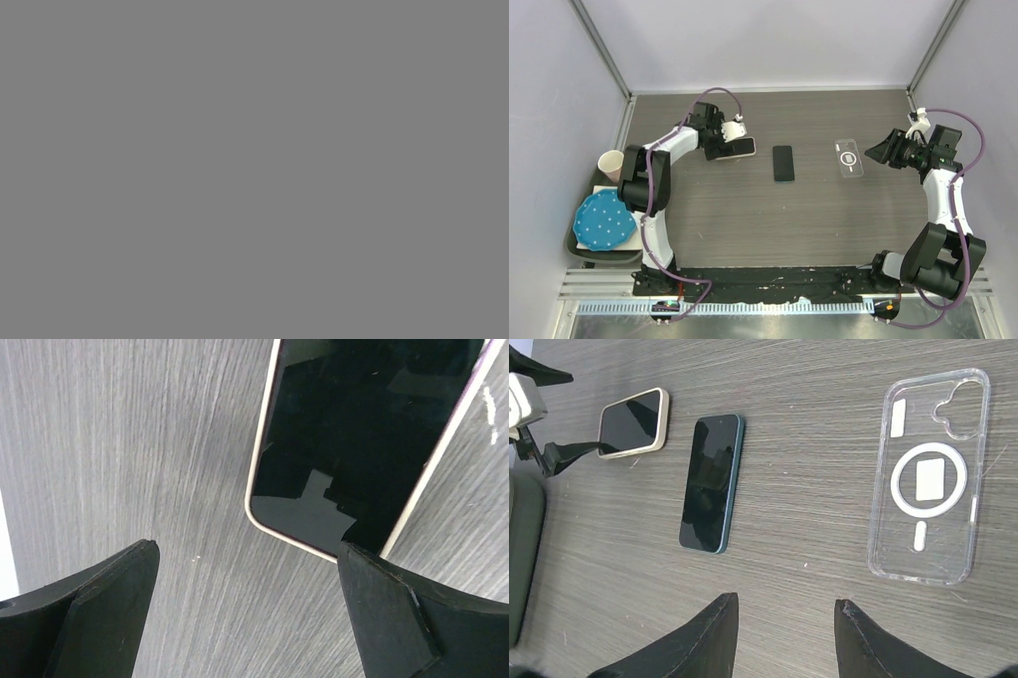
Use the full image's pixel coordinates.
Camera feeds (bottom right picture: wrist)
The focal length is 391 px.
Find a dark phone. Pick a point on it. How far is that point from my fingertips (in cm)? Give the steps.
Where the fingertips would meet: pixel (784, 607), depth ~ 14.9 cm
Dark phone: pixel (711, 483), depth ~ 41.4 cm
Ahead = object depth - fingertip depth = 41.4 - 14.9 = 26.5 cm
Right of the fingertips ~ -8.3 cm
Down from the fingertips ~ -9.9 cm
Total distance = sqrt(ahead**2 + right**2 + down**2) = sqrt(26.5**2 + (-8.3)**2 + (-9.9)**2) = 29.5 cm
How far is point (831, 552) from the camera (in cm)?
33.2
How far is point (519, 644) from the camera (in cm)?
68.1
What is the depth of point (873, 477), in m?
0.315
